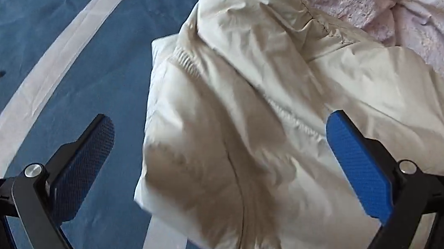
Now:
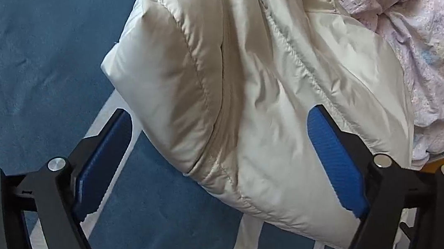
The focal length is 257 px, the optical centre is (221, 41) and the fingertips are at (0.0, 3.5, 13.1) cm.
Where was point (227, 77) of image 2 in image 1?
[242, 179]
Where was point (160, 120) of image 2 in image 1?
[195, 235]
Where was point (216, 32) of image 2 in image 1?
[216, 152]
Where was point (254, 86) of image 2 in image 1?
[269, 175]
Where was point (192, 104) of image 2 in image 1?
[216, 218]
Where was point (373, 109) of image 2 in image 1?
[401, 139]
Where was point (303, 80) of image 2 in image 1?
[320, 145]
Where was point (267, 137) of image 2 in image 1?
[295, 211]
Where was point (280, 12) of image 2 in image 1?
[277, 94]
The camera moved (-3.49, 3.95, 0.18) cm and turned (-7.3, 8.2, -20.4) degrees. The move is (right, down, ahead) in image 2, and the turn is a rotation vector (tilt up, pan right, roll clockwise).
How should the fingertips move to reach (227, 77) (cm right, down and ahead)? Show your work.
Match in image 1: (242, 179)
Lens distortion: large, but it has little effect on this depth
Corrected for the turn = (242, 179) rotated by (7.3, -8.2, 20.4) degrees = (164, 134)
Shift in x = 164 - 227 = -63 px
Pixels from centre = 164 - 221 = -57 px
Depth = (focal length * move right - pixels from centre * move ahead) / shift = (257 * (-3.49) - (-57) * 0.18) / (-63) = (-896.93 - (-10.26)) / (-63) = -886.67 / (-63) = 14.1 cm
Right of the camera = (x - centre x) * depth / focal length = (227 - 221) * 14.1 / 257 = 0.3 cm
Down from the camera = (y - centre y) * depth / focal length = (77 - 41) * 14.1 / 257 = 2.0 cm
Offset = (right, down, depth) - fingertips = (0.3, 2.0, 14.1) - (0.0, 3.5, 13.1) = (0.3, -1.5, 1.0) cm
Is that point where the fingertips would close? maybe
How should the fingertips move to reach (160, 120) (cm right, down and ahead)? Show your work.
Match in image 1: (195, 235)
Lens distortion: too large to triangulate
Estimated depth ~ 11.4 cm
Right of the camera ~ -2.9 cm
Down from the camera ~ 3.7 cm
Offset = (right, down, depth) - fingertips = (-2.9, 3.7, 11.4) - (0.0, 3.5, 13.1) = (-2.9, 0.2, -1.7) cm
Is that point where the fingertips would close? maybe
